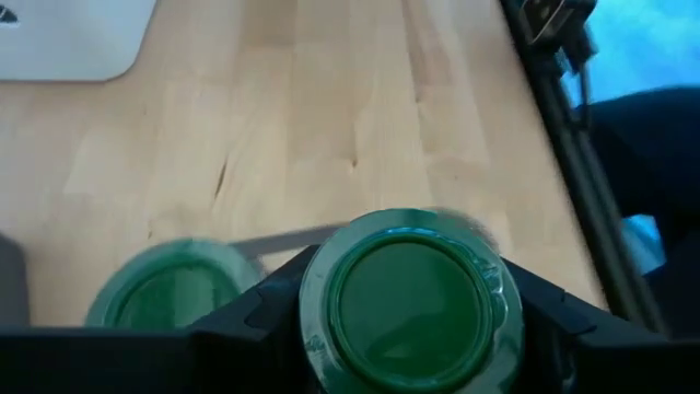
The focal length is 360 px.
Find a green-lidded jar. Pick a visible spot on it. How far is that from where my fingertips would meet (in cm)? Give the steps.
Where the fingertips would meet: at (386, 262), depth: about 11.0 cm
Green-lidded jar: at (410, 298), depth: about 7.0 cm
Ahead = object depth - fingertip depth = 7.0 - 11.0 = -4.0 cm
Right of the fingertips: about 0.1 cm
Down from the fingertips: about 0.0 cm
Total distance = sqrt(ahead^2 + right^2 + down^2) = sqrt((-4.0)^2 + 0.1^2 + 0.0^2) = 4.0 cm
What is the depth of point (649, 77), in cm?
144.9
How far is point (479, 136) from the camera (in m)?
0.258
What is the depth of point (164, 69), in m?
0.271
